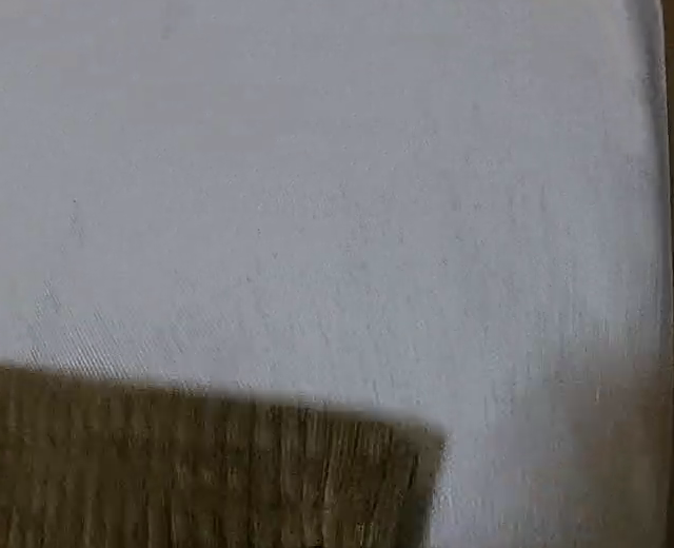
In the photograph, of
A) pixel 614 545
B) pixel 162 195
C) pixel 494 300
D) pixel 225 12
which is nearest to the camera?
pixel 614 545

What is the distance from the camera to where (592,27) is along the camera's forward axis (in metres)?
0.24

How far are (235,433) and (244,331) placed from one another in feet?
0.17

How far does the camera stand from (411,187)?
22.9cm

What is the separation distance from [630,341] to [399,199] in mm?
78

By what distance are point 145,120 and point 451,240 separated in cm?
12.9

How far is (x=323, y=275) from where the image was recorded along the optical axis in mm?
222

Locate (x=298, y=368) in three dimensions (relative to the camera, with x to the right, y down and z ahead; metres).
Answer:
(-0.010, 0.025, 0.208)

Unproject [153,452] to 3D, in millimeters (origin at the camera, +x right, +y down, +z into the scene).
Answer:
(-43, 41, 178)

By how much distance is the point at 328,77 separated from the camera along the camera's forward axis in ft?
0.86

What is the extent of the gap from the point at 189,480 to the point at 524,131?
0.14m

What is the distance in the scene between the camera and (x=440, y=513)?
0.18m

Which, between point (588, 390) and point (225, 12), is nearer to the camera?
point (588, 390)

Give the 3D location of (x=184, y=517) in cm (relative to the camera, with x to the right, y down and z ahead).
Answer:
(-3.5, 5.5, 17.1)

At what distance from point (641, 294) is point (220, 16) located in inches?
7.78

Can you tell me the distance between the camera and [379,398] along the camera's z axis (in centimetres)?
19.7

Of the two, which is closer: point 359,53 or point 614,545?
point 614,545

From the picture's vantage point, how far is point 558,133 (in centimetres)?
22.4

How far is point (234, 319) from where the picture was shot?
0.22m

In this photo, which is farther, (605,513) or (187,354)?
(187,354)

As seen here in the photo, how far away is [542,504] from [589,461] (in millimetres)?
15

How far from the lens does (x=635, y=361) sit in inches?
7.18

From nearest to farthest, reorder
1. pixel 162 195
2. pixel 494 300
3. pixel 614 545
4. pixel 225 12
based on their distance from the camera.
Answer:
pixel 614 545
pixel 494 300
pixel 162 195
pixel 225 12
